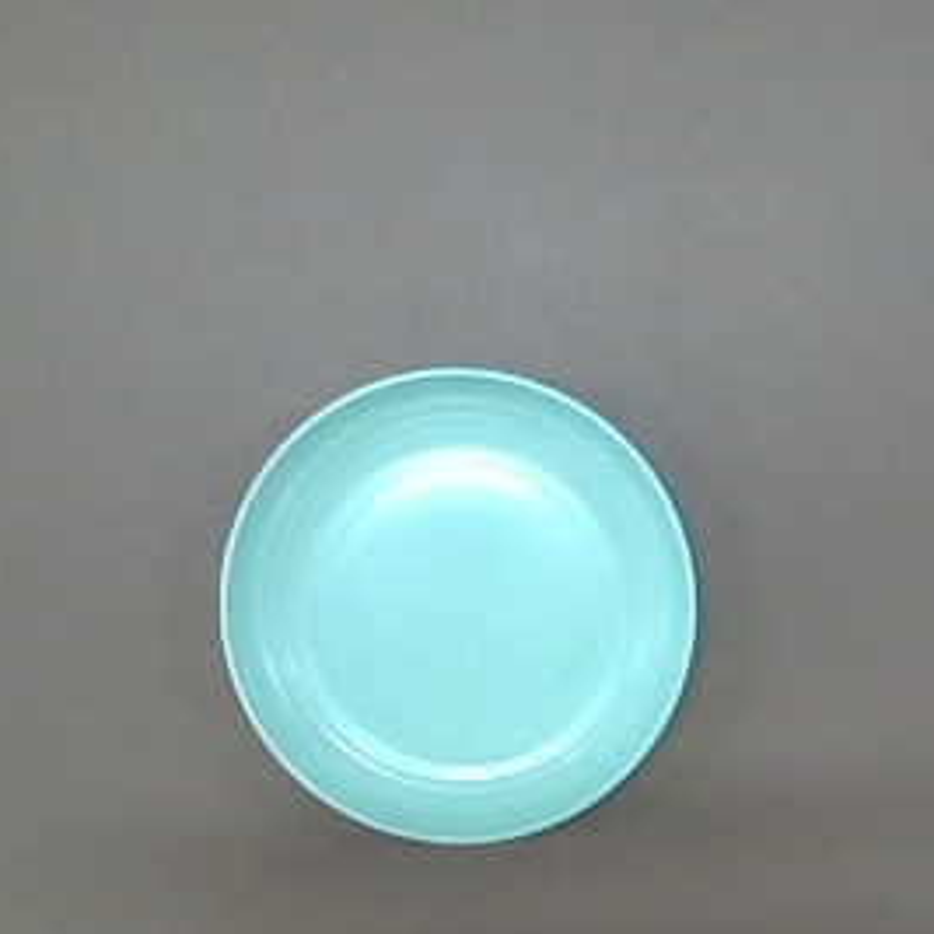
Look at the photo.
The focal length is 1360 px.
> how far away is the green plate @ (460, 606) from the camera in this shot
583 mm
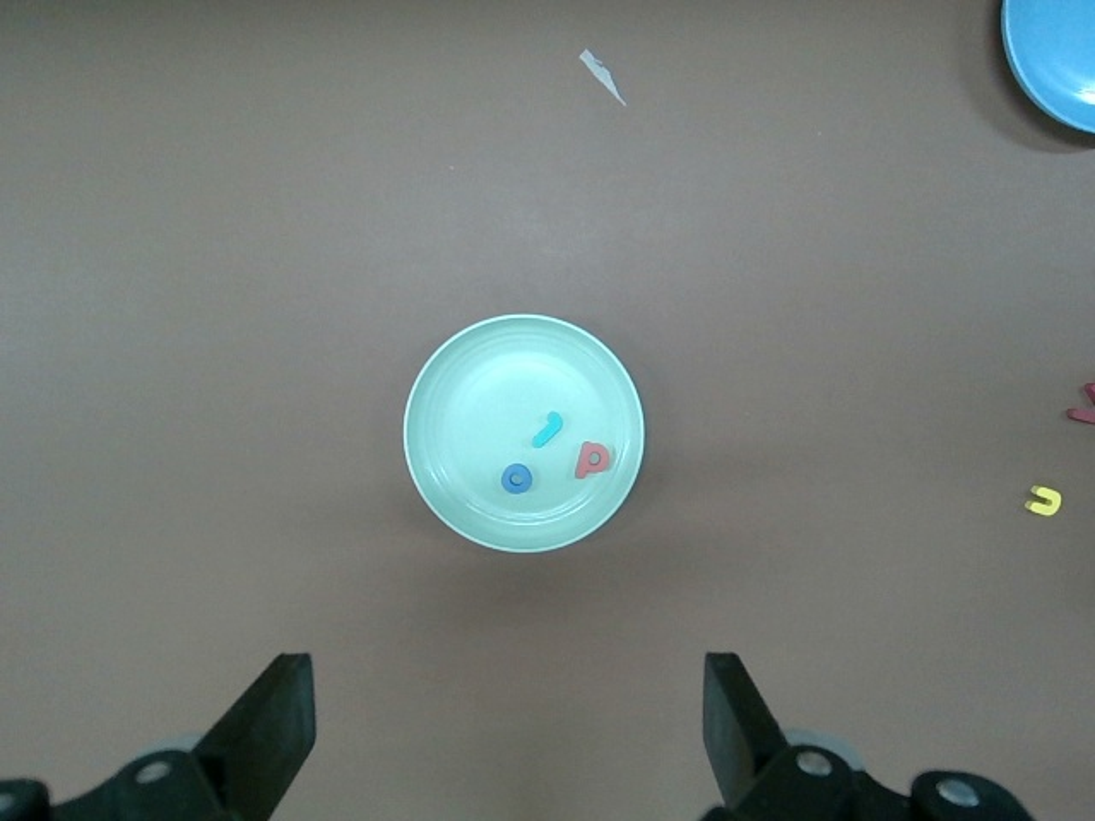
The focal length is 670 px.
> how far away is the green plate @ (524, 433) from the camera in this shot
566 mm
